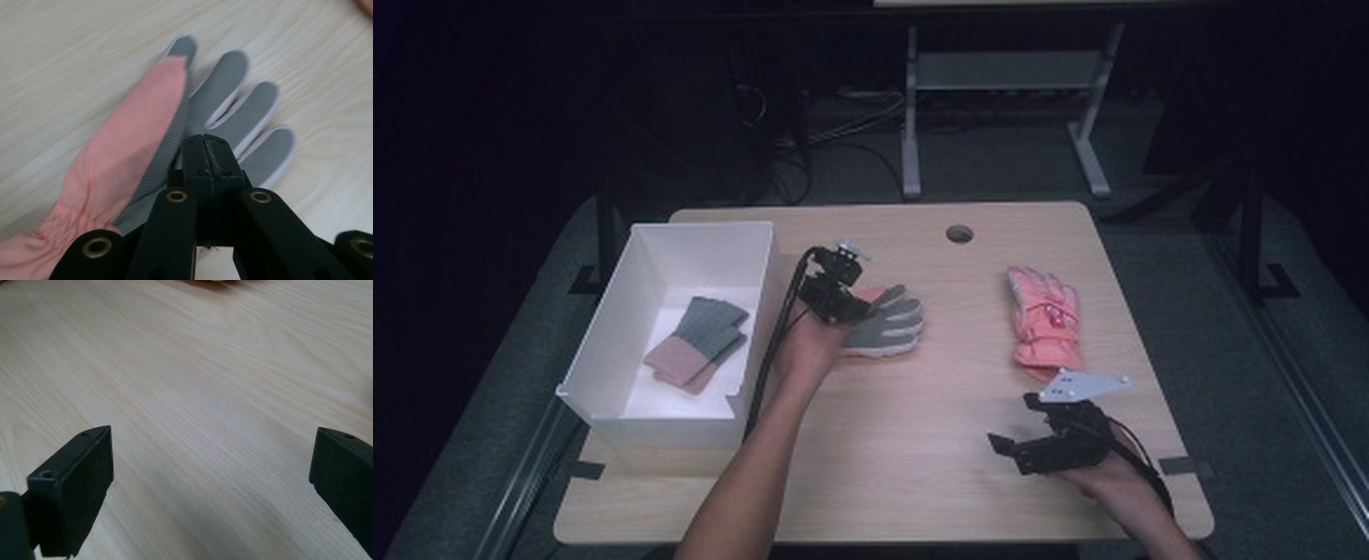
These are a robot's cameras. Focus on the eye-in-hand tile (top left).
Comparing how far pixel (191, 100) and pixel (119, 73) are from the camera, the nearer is pixel (191, 100).
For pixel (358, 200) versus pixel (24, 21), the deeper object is pixel (24, 21).
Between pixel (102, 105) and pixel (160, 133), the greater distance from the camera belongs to pixel (102, 105).
